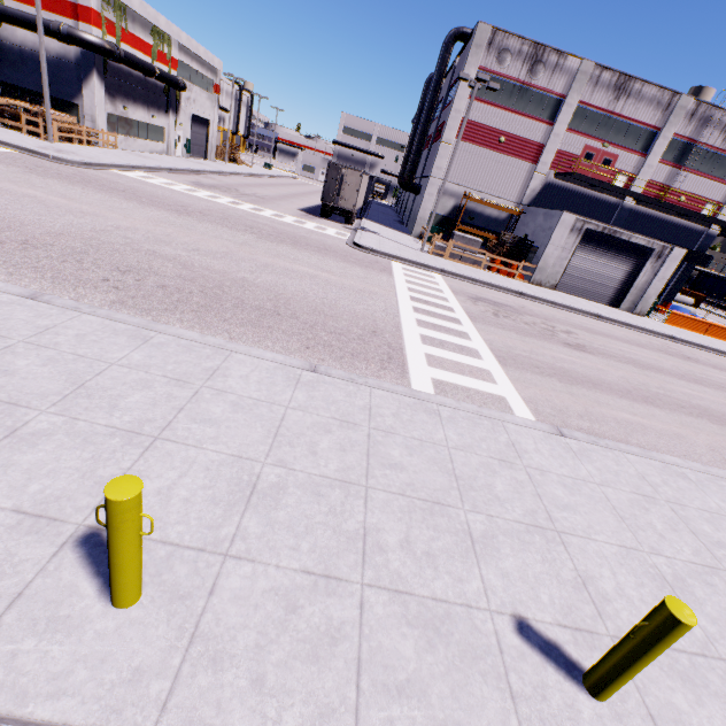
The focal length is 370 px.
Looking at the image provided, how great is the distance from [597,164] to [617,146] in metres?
4.60

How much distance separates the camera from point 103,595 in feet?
9.38

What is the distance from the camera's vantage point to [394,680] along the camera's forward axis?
9.43 ft

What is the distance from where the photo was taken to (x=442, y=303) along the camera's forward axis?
1511cm

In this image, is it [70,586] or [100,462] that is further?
[100,462]

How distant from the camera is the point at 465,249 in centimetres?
2519

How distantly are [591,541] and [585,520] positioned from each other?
1.24 feet

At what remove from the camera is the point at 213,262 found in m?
11.8

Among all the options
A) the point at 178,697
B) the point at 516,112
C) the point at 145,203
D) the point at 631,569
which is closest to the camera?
the point at 178,697

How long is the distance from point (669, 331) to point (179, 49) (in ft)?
162

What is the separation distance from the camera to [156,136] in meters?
36.8

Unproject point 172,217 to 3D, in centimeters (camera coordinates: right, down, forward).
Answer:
(-806, -616, 1563)

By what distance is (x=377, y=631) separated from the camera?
3158 millimetres

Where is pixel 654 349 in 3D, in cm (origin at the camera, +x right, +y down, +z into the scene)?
(1473, -67, 1855)

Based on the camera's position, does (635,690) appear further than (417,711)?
Yes

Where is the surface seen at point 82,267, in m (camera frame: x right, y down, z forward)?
(-6.67, -2.28, 8.76)

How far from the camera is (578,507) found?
17.7 feet

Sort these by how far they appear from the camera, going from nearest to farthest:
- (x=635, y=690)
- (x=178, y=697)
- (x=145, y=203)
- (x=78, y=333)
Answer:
(x=178, y=697)
(x=635, y=690)
(x=78, y=333)
(x=145, y=203)

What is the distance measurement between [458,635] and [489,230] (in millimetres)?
33622

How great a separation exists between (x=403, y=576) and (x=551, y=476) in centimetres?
346

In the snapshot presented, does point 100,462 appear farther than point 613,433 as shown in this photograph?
No

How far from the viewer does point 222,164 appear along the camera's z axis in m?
46.7

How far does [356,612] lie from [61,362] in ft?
16.6
